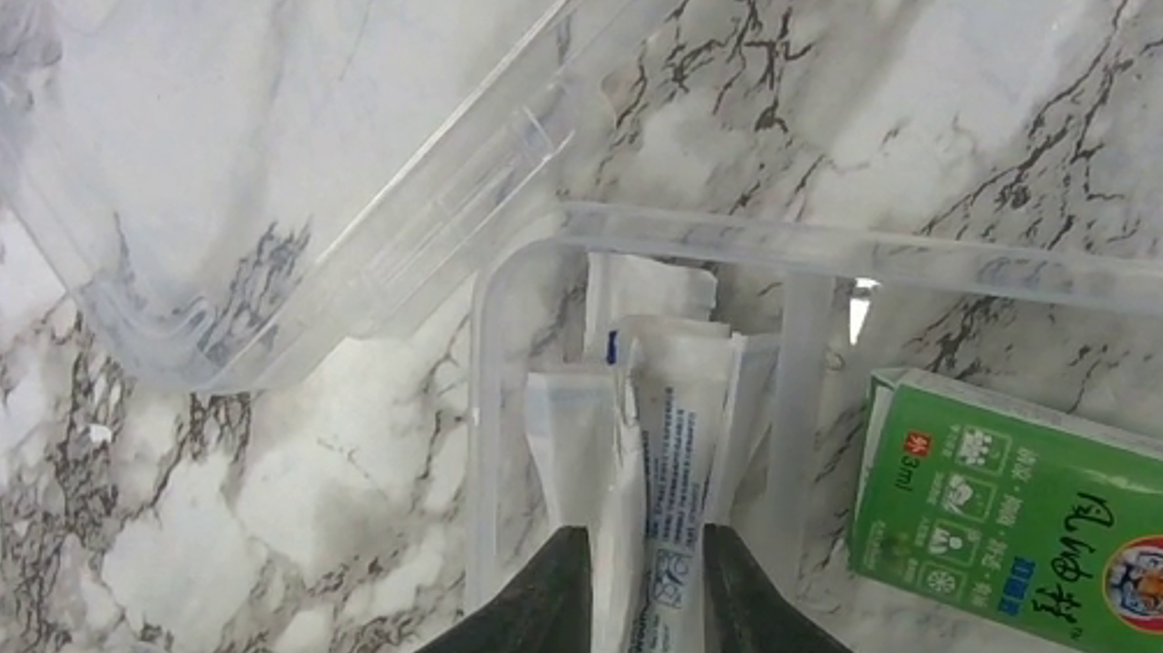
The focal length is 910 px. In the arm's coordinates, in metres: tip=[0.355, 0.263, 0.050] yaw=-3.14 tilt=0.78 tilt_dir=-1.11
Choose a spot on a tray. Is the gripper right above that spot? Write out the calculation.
Tray: pixel (978, 272)
Where the gripper would land: (678, 528)
Offset right in the picture ≈ 0.047 m
Offset up in the picture ≈ 0.045 m
Picture right, in the arm's axes = (cos(yaw), sin(yaw)) = (cos(-3.14), sin(-3.14)) = (-1.000, -0.002)
Picture up, in the arm's axes = (-sin(yaw), cos(yaw)) = (0.002, -1.000)
Move = offset right * picture right + offset up * picture up = 0.047 * (-1.000, -0.002) + 0.045 * (0.002, -1.000) = (-0.047, -0.045) m
New position = tip + move = (0.355, 0.263) + (-0.047, -0.045) = (0.308, 0.218) m
Distance to move = sqrt((-0.047)^2 + (-0.045)^2) = 0.065 m
Lined up (within 0.02 m)? 0.065 >= 0.02, so no
